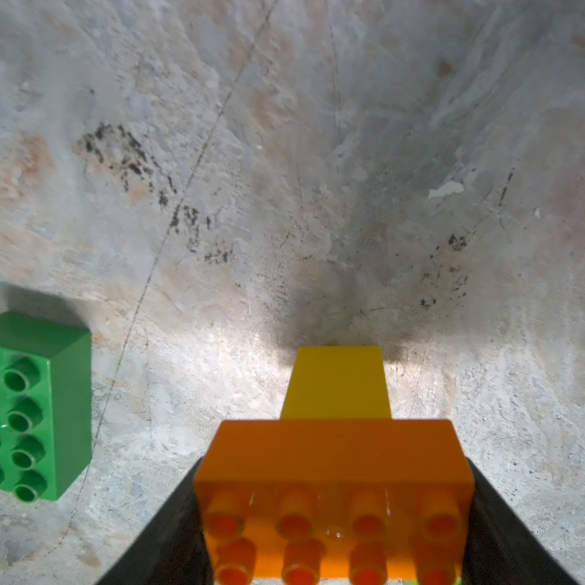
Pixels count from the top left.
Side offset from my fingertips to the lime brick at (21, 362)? Left by 10.5cm.
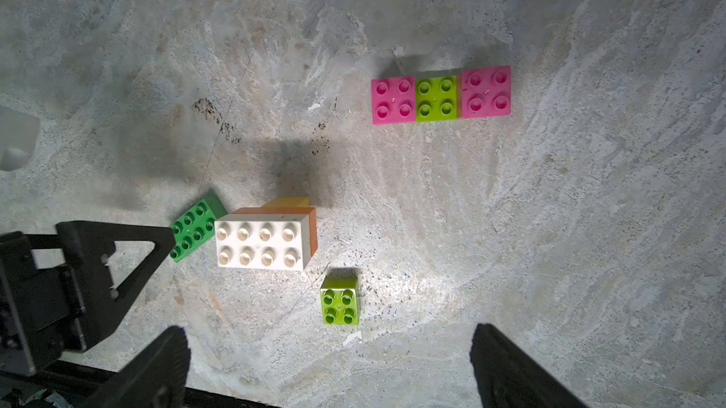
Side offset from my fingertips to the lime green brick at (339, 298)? Right by 1.1cm.
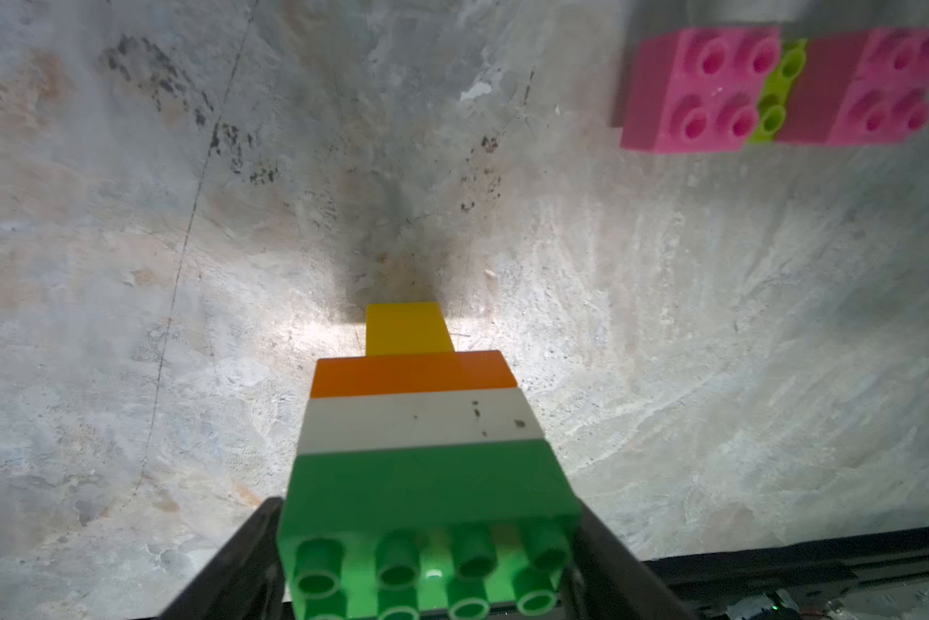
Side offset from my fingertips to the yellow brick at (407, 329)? Left by 0.5cm.
